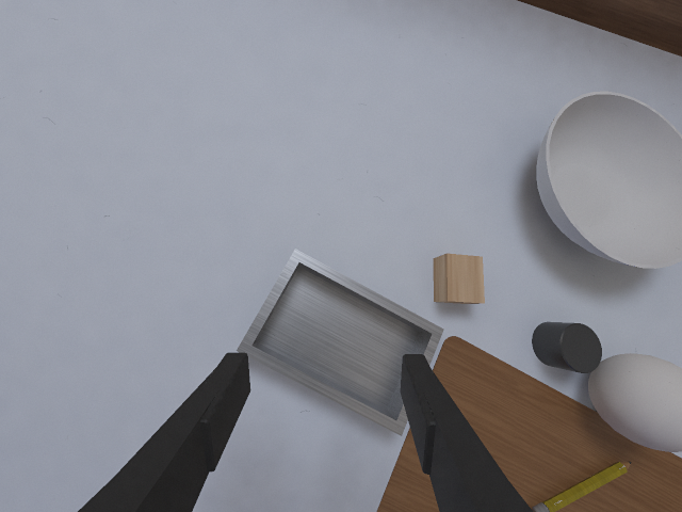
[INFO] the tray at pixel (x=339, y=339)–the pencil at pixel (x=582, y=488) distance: 22.6 cm
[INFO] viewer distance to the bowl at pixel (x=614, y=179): 29.0 cm
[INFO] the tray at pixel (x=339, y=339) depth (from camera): 21.9 cm
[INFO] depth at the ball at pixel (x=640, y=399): 19.6 cm
